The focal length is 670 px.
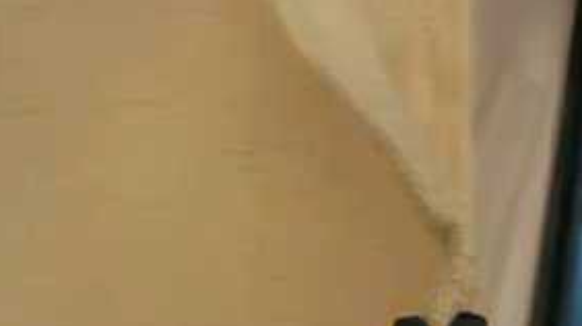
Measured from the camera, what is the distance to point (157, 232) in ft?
0.704

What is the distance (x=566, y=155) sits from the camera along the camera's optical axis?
0.297 metres

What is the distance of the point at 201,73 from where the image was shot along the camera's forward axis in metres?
0.232

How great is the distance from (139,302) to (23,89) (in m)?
0.075

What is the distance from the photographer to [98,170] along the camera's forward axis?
0.710 feet

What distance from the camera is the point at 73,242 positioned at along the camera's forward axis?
208mm

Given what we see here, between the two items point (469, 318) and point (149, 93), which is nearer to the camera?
point (469, 318)

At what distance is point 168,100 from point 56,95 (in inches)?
1.33

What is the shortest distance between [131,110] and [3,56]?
0.041 meters

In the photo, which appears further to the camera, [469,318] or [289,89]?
[289,89]

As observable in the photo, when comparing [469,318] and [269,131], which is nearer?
[469,318]

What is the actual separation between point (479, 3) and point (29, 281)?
22.7 centimetres

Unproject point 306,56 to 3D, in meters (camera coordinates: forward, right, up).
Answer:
(0.239, 0.006, 0.036)

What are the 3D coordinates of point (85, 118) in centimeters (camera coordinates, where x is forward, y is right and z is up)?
(22.1, -6.4, 1.3)

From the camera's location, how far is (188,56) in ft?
0.765

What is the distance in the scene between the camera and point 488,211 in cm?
27.8

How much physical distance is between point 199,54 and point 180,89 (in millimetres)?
14

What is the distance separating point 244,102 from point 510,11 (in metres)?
0.155

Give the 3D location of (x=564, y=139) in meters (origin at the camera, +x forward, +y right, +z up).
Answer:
(0.300, 0.126, 0.011)

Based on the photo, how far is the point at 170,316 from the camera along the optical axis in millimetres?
209

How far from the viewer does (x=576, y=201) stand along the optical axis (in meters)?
0.291
